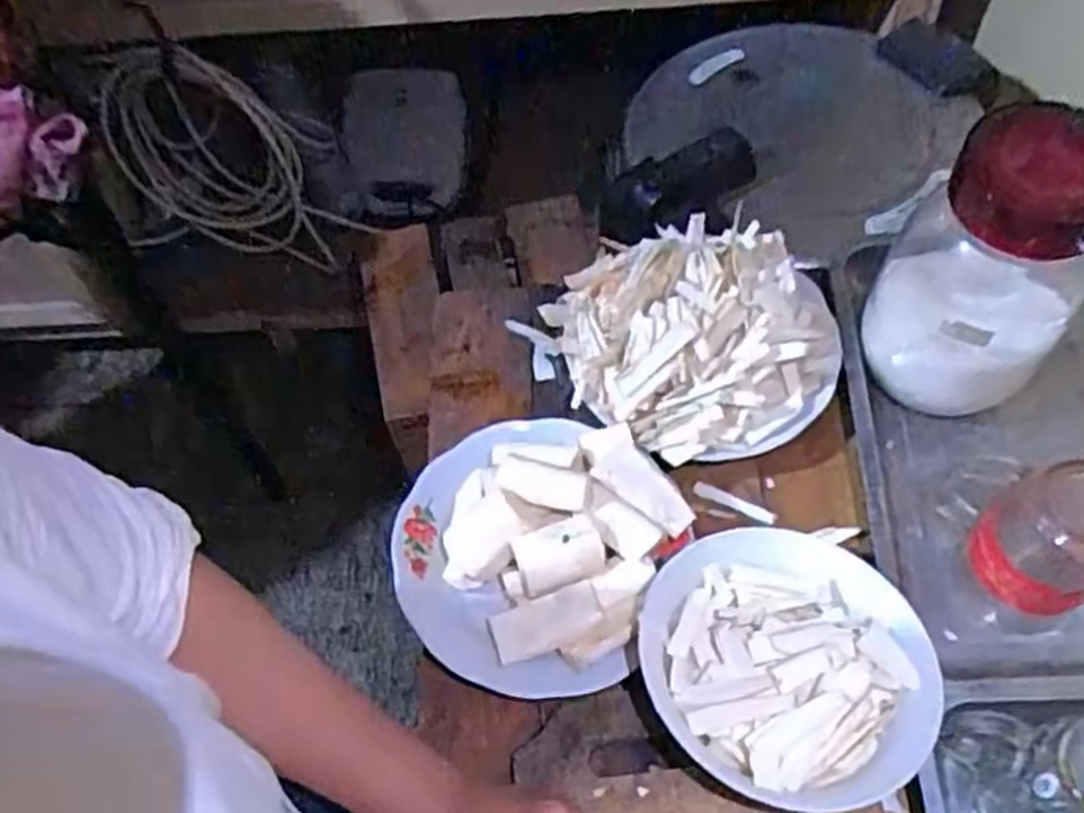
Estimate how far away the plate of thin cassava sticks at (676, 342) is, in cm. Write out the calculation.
Edge pixels: (574, 408), (793, 259)
True span ≈ 20.5 cm
Span in pixels = √((793 - 574)² + (408 - 259)²) = 265 px
Focal length ≈ 900 px
Depth = focal length · true span / span in pixels = 900 · 20.5 / 265 = 69.6 cm
